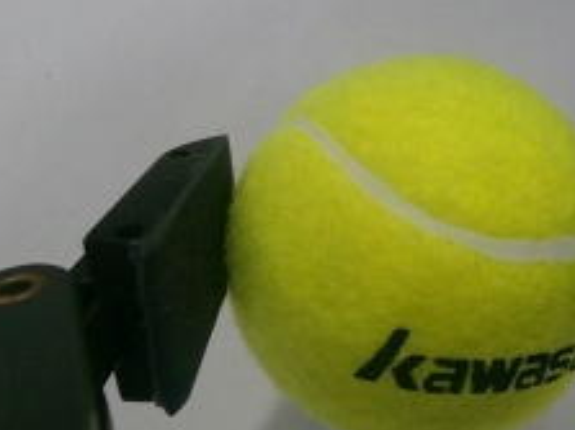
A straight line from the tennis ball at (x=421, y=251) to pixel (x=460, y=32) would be 7.3 inches long.
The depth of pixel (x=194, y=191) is 3.5 inches.
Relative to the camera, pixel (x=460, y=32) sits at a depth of 8.6 inches.
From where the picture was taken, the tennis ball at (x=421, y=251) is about 2.4 inches away.
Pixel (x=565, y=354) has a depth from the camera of 2.7 inches.
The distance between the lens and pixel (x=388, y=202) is 2.5 inches.
